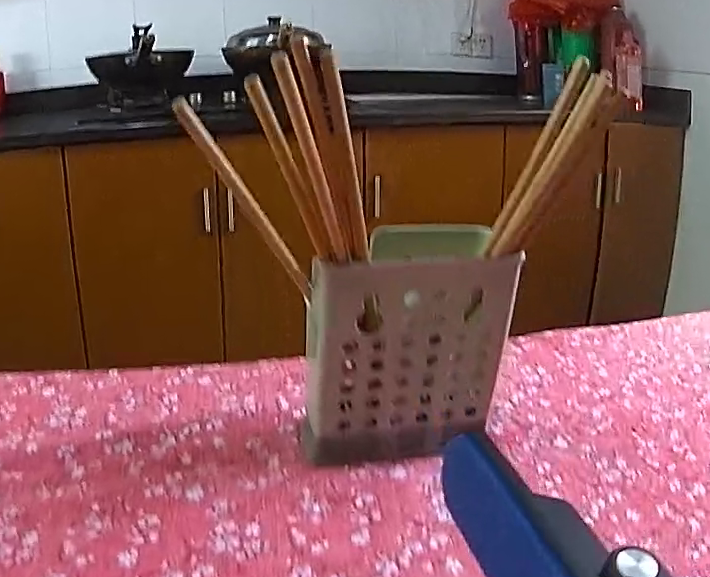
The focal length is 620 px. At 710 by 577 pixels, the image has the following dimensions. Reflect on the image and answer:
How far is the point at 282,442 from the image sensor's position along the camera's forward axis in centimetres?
42.2

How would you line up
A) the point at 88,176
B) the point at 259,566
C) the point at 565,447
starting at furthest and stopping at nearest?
the point at 88,176 → the point at 565,447 → the point at 259,566

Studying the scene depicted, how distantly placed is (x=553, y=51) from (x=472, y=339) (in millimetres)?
2010

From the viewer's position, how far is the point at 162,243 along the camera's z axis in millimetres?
1497

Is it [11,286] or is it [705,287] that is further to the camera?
[705,287]

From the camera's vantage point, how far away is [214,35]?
1.884 m

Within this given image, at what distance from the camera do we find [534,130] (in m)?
1.688

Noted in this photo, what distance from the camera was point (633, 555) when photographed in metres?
0.080

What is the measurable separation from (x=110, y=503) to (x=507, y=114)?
1.557 metres

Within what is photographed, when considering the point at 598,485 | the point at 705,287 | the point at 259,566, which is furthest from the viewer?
the point at 705,287

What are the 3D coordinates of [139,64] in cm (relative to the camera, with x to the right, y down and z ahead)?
(-54.7, -59.5, 146.6)

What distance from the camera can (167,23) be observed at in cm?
182.7

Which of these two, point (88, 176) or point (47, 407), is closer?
point (47, 407)

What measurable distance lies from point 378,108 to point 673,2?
119.1 centimetres

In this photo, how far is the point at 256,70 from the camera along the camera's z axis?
165.6 centimetres

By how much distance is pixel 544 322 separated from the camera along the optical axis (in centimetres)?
192.1

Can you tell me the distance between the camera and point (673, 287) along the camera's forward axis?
2.014 metres

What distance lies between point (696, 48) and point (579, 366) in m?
1.746

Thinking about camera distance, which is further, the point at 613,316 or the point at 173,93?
the point at 613,316

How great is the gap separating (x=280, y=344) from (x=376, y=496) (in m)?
1.336

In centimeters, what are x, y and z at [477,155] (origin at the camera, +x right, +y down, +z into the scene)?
(35.0, -36.0, 166.3)

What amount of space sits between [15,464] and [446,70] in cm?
208.7

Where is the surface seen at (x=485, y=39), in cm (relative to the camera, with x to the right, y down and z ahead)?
(52.9, -90.8, 214.8)
